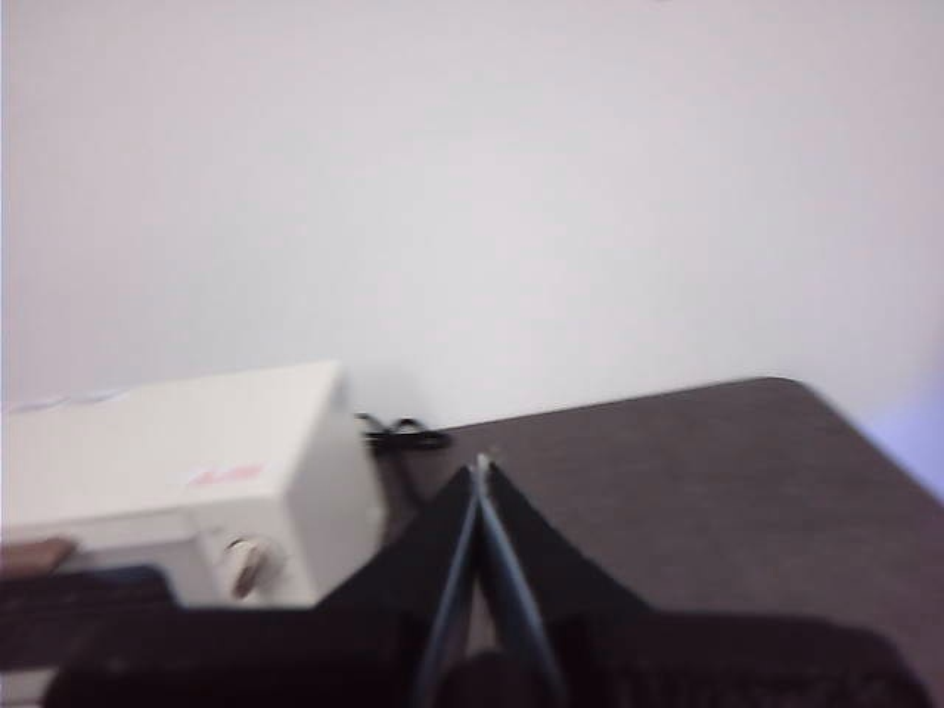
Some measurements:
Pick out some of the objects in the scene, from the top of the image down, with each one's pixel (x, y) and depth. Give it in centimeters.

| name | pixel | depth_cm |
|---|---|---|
| black cable | [406, 434] | 85.4 |
| white box | [255, 487] | 42.9 |

